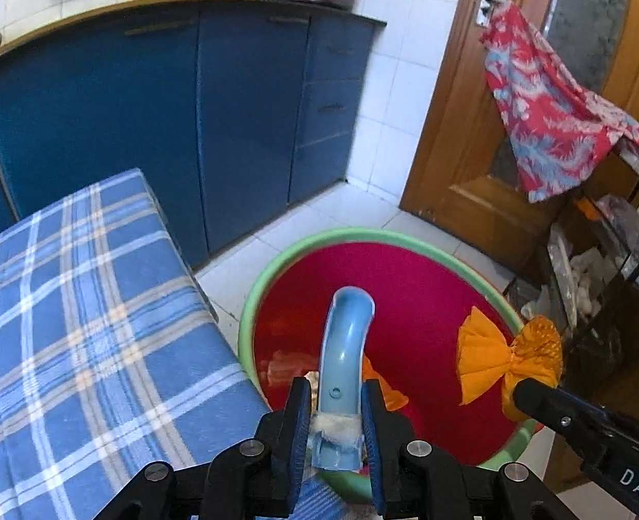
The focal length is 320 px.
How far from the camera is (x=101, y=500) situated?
0.325 ft

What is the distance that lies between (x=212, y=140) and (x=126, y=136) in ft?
0.821

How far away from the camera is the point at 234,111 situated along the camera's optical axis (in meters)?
0.757

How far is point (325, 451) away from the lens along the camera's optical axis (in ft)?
0.347

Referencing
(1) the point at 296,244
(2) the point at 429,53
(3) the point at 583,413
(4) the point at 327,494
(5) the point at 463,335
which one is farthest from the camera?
(2) the point at 429,53

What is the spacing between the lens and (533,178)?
722mm

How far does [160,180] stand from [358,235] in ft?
1.931

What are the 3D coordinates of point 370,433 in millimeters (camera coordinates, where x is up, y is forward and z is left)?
(-53, 86, -15)

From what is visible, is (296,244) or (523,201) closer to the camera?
(296,244)

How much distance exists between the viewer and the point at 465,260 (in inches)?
45.68

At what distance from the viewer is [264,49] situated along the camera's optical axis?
70.4 centimetres

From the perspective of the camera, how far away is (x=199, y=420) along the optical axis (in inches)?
5.76

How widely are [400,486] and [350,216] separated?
49.09 inches

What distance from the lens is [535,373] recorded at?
13.5cm

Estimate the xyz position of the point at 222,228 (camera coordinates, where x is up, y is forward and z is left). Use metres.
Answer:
(0.104, 0.963, 0.304)

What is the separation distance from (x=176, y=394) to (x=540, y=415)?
0.196m

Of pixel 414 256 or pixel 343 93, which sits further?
pixel 343 93
